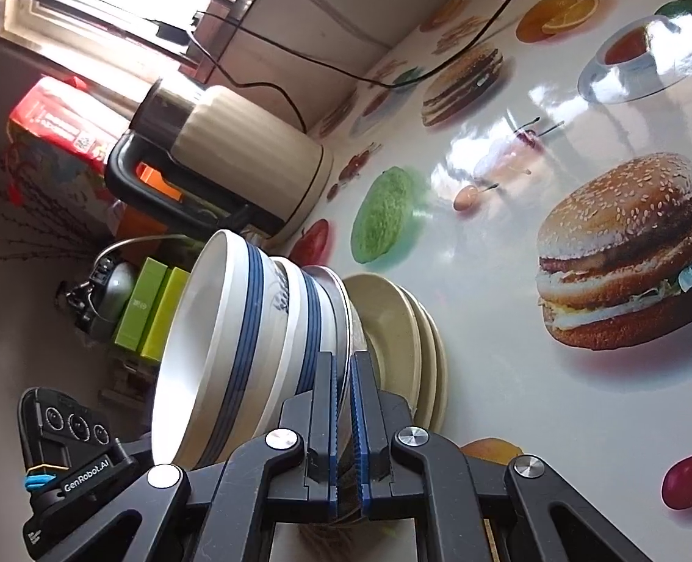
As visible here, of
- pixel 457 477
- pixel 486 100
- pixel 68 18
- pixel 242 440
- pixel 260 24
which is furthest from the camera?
pixel 68 18

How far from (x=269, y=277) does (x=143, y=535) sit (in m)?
0.105

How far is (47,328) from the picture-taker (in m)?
0.850

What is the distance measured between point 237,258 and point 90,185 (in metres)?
0.618

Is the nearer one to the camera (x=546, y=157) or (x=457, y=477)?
(x=457, y=477)

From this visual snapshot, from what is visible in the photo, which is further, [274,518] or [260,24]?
[260,24]

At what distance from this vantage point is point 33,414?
176mm

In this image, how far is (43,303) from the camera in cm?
85.3

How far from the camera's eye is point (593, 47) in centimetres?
16.4

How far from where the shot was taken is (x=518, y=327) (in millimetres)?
160

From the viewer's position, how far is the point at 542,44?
0.678 feet

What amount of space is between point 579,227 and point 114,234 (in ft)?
2.361

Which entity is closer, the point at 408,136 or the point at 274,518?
the point at 274,518

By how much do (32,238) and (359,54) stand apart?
0.950 m

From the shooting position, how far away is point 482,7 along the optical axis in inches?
11.66

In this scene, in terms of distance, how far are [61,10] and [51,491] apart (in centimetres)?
75.1

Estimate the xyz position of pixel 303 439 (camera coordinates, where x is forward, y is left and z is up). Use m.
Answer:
(0.084, 0.010, -0.038)

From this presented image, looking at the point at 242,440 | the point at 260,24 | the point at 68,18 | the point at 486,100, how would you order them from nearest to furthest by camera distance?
the point at 242,440, the point at 486,100, the point at 260,24, the point at 68,18

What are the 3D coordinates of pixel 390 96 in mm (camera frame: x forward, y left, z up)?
(391, -52, 211)

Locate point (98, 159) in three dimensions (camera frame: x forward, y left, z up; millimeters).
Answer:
(527, 432, 209)

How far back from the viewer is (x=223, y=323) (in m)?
0.114

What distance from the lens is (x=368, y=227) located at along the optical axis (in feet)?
1.013

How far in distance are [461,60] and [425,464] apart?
0.337 m
